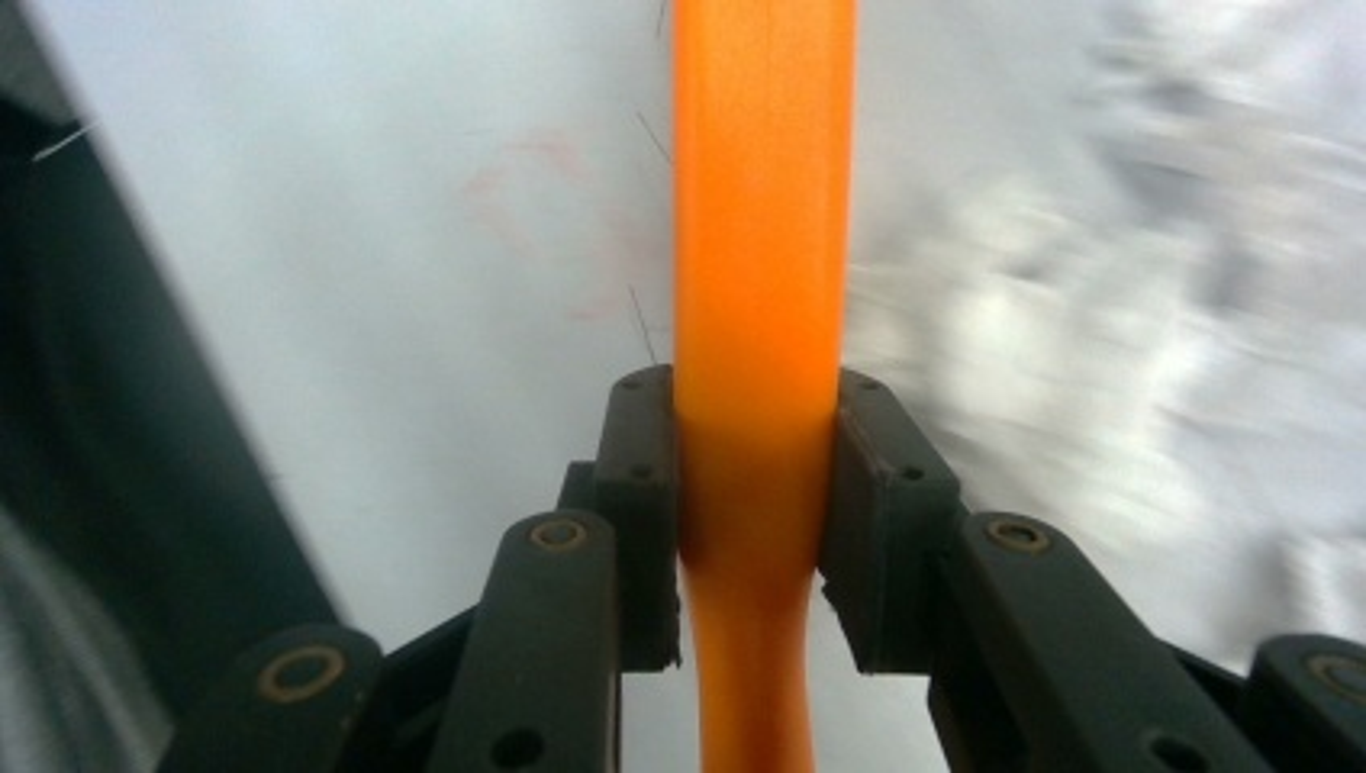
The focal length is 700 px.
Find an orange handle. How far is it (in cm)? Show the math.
Location: (761, 207)
Opposite edges: (674, 386), (836, 386)
Size in the image = 836 - 674 = 162 px
Actual size ≈ 2.1 cm
Distance = focal length × actual size / size in the image = 700 × 2.1 / 162 = 9.1 cm
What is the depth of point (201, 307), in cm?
18.1
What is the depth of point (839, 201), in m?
0.086
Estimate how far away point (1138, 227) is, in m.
0.148
